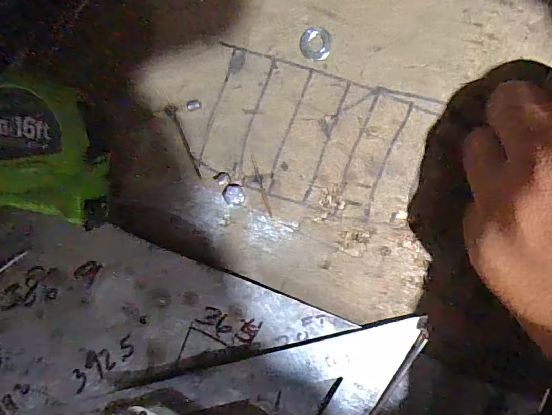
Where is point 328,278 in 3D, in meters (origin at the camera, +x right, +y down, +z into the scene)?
(0.026, 0.035, 0.205)

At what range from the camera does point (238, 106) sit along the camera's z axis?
0.205m

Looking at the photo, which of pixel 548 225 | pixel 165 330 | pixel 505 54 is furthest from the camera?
pixel 165 330

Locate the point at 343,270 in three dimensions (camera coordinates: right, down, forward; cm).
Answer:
(3.4, 3.2, 20.4)

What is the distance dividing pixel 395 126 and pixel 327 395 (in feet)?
0.455

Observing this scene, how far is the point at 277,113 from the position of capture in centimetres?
20.3

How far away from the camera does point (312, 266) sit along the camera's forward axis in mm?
206

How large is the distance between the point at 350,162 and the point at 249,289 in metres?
0.082

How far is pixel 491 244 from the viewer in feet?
0.492

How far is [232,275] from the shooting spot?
210 millimetres

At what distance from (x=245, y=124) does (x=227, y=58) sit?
1.32 inches

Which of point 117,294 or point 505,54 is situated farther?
point 117,294

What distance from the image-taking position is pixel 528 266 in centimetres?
14.0

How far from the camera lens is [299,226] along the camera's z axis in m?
0.205

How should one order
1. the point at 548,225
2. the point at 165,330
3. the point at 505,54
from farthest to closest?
the point at 165,330, the point at 505,54, the point at 548,225

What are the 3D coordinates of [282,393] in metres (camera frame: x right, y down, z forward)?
(0.003, 0.096, 0.213)

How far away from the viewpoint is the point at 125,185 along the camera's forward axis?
0.669ft

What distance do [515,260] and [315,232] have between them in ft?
0.292

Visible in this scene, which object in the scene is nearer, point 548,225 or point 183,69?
point 548,225

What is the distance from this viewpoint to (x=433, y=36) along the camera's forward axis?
0.627ft

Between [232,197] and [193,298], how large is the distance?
0.055 m
